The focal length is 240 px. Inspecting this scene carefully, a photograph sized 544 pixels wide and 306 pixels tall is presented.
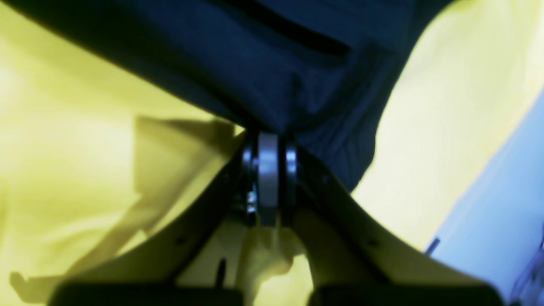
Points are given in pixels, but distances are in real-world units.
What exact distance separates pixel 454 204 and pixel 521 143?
12.6 cm

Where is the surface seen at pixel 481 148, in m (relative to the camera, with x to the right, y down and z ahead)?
(0.189, -0.004, 0.214)

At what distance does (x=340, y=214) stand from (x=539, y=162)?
0.429 m

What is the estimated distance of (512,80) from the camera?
20.4cm

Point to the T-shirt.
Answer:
(264, 60)

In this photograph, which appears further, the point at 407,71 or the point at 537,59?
the point at 537,59

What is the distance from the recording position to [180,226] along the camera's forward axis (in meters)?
0.061

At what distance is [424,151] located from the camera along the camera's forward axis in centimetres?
17.3

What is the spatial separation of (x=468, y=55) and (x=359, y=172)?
11.8 centimetres

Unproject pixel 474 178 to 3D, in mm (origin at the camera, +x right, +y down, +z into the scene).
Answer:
(197, 25, 231)

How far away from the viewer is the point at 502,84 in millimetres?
198

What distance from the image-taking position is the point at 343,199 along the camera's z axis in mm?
73

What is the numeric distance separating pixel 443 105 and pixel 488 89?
0.200ft

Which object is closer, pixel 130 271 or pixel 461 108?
pixel 130 271

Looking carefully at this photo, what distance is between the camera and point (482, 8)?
0.157m

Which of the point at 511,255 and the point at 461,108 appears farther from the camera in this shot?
the point at 511,255

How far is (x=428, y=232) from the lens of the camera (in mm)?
217

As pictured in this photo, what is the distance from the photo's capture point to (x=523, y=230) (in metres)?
0.399
